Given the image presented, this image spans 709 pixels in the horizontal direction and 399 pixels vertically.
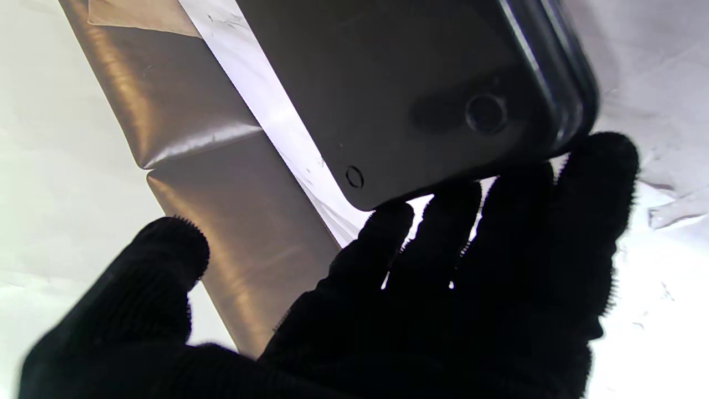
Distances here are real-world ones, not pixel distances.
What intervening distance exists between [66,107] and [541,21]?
54.0 cm

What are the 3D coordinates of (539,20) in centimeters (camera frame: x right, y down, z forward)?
(5.1, -5.0, 8.1)

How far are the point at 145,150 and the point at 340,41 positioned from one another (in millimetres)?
402

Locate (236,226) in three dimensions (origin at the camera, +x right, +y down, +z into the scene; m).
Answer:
(-0.159, 0.031, 0.419)

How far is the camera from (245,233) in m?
0.42

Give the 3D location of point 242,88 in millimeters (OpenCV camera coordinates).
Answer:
(-175, -187, 484)

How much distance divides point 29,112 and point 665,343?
25.46 inches

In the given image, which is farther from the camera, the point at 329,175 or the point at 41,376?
the point at 329,175

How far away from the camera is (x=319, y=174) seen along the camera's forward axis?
405 mm

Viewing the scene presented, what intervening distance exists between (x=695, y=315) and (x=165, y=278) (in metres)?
0.23

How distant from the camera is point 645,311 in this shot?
0.526 feet

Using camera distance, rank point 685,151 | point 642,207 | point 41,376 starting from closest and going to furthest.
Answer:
point 41,376 → point 685,151 → point 642,207

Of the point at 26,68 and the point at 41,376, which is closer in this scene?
the point at 41,376

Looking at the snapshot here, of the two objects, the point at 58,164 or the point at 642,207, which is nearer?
the point at 642,207

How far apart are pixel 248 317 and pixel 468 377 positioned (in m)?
0.36

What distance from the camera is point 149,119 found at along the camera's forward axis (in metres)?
0.43

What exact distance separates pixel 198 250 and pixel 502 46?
12.2 centimetres

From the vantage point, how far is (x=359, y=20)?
11.4 centimetres

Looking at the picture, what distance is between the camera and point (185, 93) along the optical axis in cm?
47.4

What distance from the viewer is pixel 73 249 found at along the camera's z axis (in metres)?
0.34

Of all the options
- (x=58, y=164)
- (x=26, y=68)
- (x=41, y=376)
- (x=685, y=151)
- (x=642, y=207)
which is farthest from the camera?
(x=26, y=68)

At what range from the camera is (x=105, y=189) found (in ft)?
1.24

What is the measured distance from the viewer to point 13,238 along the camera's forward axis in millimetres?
324
